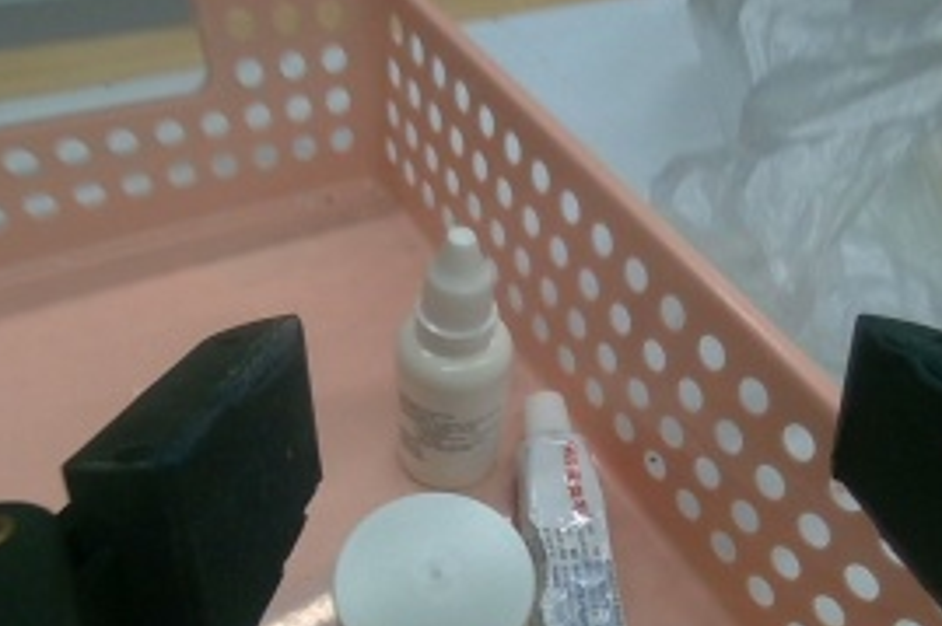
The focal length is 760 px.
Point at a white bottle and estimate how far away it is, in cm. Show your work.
Position in the image: (453, 333)
Edge pixels: (400, 358), (509, 358)
Apparent size = 509 - 400 = 109 px
Physical size ≈ 2.7 cm
Depth = focal length × physical size / apparent size = 760 × 2.7 / 109 = 18.8 cm
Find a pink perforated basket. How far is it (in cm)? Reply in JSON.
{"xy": [26, 257], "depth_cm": 25.2}
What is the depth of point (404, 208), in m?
0.297
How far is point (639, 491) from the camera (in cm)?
23.0
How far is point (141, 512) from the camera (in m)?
0.071
